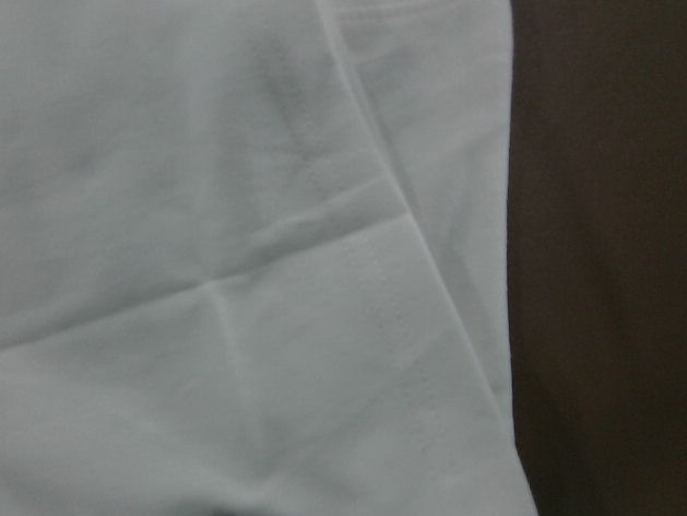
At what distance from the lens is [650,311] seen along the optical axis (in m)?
0.146

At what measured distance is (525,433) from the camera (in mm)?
144

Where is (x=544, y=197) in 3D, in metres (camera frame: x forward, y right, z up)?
(0.147, 0.059, 0.018)

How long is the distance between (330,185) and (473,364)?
65 millimetres

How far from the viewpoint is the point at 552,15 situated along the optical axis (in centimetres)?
14.9

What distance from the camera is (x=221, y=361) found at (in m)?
0.142

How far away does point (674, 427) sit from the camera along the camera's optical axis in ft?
0.473

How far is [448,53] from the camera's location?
14.5 centimetres

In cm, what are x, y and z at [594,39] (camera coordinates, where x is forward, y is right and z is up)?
(14.9, 7.4, 6.5)

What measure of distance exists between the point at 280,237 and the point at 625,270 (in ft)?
0.328

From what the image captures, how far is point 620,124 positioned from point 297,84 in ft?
0.313

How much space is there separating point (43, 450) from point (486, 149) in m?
0.151

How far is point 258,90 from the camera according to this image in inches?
5.77

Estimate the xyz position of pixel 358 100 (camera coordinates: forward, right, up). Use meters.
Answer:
(0.145, 0.004, 0.045)

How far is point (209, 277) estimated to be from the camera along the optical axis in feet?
0.472

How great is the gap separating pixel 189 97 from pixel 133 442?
99mm

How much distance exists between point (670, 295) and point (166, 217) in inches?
5.78

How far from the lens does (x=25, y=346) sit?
14.4cm
